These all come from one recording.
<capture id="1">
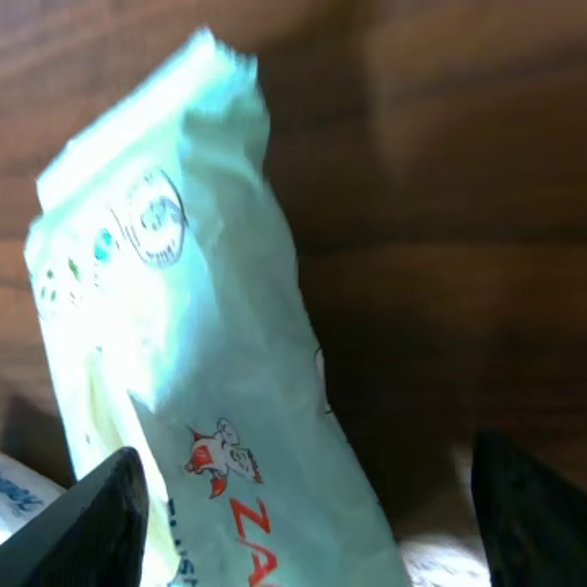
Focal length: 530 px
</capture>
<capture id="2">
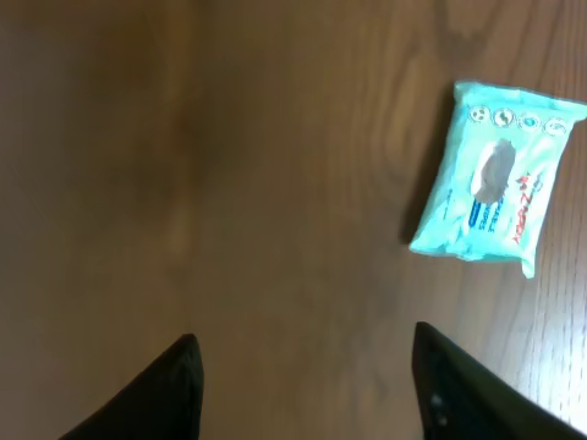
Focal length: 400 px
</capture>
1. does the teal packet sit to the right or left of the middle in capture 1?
Left
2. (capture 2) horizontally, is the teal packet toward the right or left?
Right
